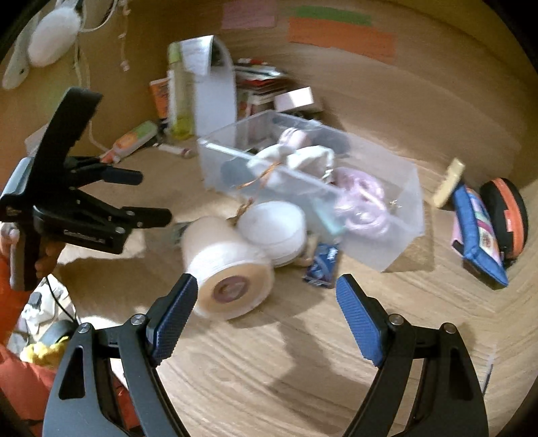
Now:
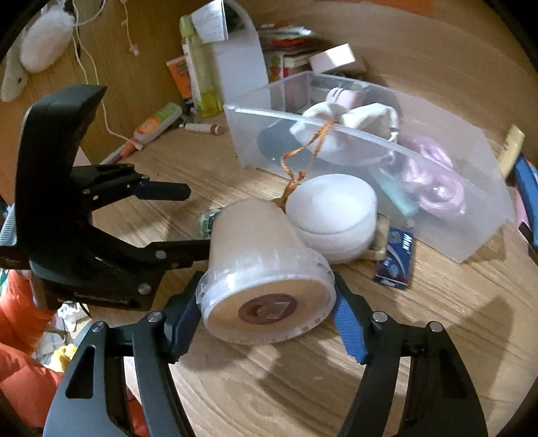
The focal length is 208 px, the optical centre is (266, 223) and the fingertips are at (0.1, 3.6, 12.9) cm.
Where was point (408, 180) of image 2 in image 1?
[337, 206]
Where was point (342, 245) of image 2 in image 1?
[277, 253]
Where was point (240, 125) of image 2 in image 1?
[208, 156]
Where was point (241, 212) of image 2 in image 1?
[204, 227]
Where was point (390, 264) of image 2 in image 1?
[317, 269]
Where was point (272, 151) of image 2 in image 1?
[231, 180]
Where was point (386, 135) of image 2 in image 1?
[322, 172]
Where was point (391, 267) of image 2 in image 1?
[318, 271]
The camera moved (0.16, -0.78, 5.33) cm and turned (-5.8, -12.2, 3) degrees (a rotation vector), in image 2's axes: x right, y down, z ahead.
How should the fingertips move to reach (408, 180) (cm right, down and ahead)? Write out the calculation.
Same point in image 1: (337, 206)
Lens distortion: too large to triangulate
Depth ≈ 11.4 cm
Right of the camera ≈ 9.5 cm
Down from the camera ≈ -2.9 cm
From the fingertips = (right, down, depth) - fingertips = (9.5, -2.9, 11.4) - (0.1, 3.6, 12.9) = (9.4, -6.5, -1.5) cm
Is that point where the fingertips would close? no
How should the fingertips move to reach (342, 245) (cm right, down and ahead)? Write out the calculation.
Same point in image 1: (277, 253)
Lens distortion: too large to triangulate
Depth ≈ 12.0 cm
Right of the camera ≈ 4.6 cm
Down from the camera ≈ 1.3 cm
From the fingertips = (right, down, depth) - fingertips = (4.6, 1.3, 12.0) - (0.1, 3.6, 12.9) = (4.5, -2.3, -0.9) cm
Is that point where the fingertips would close? no
